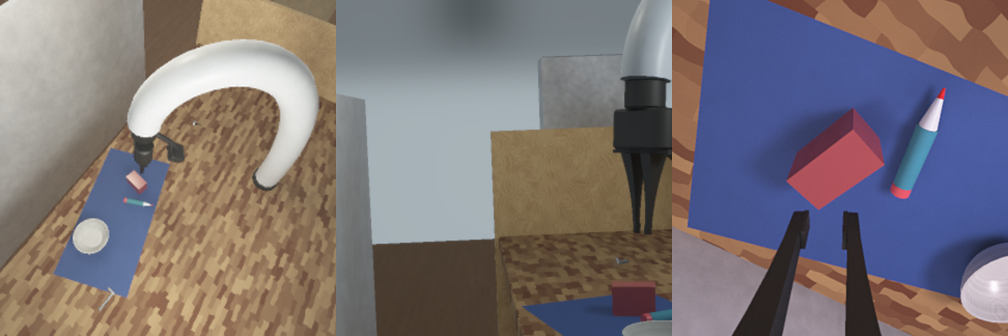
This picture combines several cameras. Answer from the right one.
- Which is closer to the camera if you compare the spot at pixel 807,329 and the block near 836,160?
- It's the block near 836,160.
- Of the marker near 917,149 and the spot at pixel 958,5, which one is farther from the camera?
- the marker near 917,149
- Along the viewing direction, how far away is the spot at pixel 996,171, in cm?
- About 25.4 cm from the camera.
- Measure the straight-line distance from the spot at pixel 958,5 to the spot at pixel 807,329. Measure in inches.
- I'd say 27.9 in.
